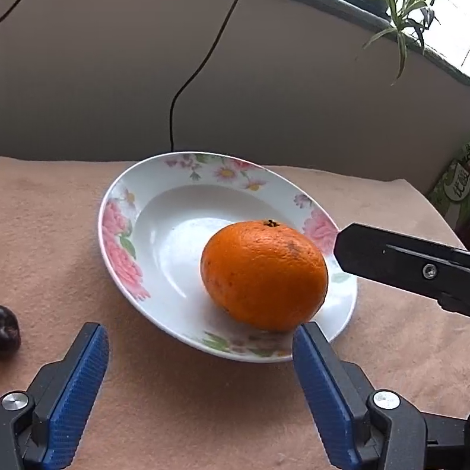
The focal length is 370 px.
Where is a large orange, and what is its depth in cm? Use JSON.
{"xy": [262, 269], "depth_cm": 18.1}
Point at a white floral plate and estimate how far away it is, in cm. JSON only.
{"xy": [170, 202], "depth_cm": 26.6}
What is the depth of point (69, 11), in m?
0.315
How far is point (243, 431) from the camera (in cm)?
17.2
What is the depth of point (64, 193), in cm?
26.2
